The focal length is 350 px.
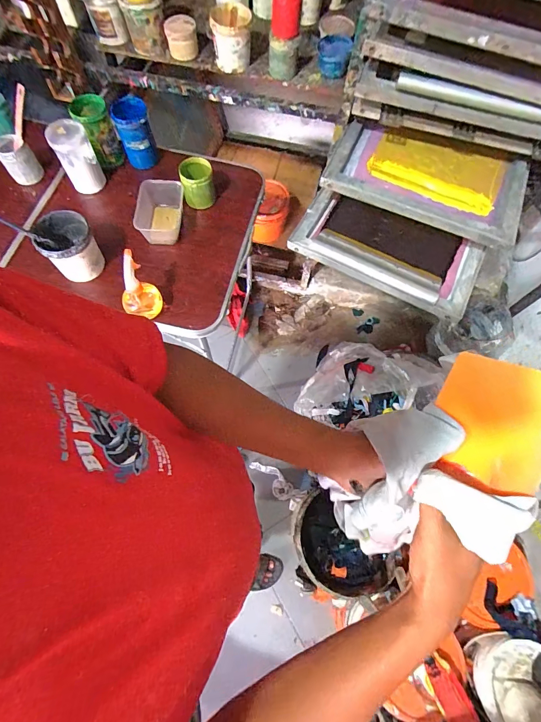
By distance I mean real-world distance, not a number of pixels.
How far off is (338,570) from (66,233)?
3.782 feet

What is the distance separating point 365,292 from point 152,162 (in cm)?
97.6

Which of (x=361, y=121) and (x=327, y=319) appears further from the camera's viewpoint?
(x=327, y=319)

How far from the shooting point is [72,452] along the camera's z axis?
0.22m

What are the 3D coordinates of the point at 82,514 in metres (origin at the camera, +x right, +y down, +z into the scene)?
(-0.115, 0.093, 0.214)

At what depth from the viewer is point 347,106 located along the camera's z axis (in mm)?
843

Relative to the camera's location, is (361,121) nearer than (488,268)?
Yes

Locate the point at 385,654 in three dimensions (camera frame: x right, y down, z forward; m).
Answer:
(0.091, 0.233, 0.279)

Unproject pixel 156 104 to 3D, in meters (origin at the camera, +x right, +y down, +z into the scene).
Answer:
(-0.380, -0.856, 1.175)

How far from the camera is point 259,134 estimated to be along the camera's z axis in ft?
6.02

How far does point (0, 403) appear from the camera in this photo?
0.646ft

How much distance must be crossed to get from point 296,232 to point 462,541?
0.80 metres

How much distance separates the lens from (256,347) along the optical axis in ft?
5.31

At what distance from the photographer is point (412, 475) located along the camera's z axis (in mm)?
302

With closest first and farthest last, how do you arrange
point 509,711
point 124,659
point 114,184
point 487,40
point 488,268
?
1. point 124,659
2. point 487,40
3. point 509,711
4. point 114,184
5. point 488,268

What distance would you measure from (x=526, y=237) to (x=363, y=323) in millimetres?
759

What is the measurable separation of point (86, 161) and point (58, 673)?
1.09 meters

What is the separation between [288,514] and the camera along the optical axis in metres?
1.35

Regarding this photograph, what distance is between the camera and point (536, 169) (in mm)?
934

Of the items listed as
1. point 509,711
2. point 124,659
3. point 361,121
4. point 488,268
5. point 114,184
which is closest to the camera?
point 124,659

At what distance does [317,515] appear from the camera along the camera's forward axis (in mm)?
1104

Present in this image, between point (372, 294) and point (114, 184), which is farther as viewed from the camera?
point (372, 294)

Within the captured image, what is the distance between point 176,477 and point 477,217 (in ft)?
2.93
